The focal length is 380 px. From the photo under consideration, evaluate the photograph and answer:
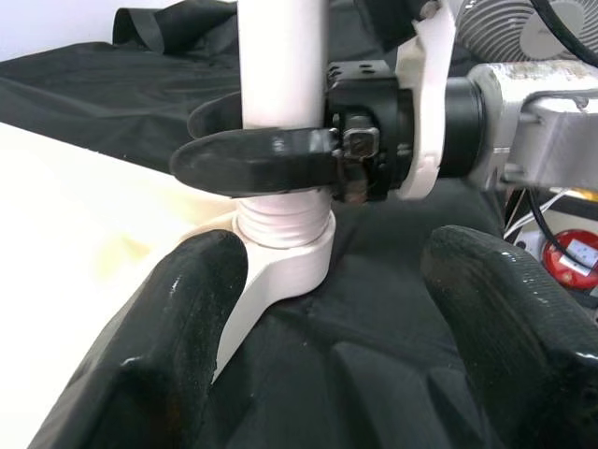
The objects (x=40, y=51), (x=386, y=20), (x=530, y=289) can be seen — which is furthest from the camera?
(x=40, y=51)

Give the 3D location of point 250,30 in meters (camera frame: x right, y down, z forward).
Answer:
(-0.020, -0.076, 0.148)

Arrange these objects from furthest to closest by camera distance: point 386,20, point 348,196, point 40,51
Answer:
point 40,51 > point 348,196 > point 386,20

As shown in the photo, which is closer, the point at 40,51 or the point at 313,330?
the point at 313,330

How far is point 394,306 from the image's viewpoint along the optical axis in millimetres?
210

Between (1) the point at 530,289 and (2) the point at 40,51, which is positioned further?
(2) the point at 40,51

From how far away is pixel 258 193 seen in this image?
5.99 inches

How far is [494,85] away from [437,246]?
0.099 meters

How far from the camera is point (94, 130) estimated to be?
1.141 feet

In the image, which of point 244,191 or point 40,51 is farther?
point 40,51

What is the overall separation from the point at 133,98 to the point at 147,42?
7.57 inches

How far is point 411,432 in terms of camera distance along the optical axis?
0.157 m

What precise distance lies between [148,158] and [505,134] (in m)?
0.263

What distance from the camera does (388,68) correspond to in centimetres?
16.4

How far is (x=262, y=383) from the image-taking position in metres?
0.174

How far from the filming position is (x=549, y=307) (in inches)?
2.37

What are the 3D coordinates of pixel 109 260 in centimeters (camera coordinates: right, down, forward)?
(-10.8, 2.0, 21.2)

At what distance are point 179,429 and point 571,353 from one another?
6.1 cm

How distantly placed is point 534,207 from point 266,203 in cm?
18.6

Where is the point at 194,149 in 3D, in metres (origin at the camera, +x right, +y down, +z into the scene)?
(-0.042, -0.029, 0.147)

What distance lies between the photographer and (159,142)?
334 mm

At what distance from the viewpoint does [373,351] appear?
187 millimetres

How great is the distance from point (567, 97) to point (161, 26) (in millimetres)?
557
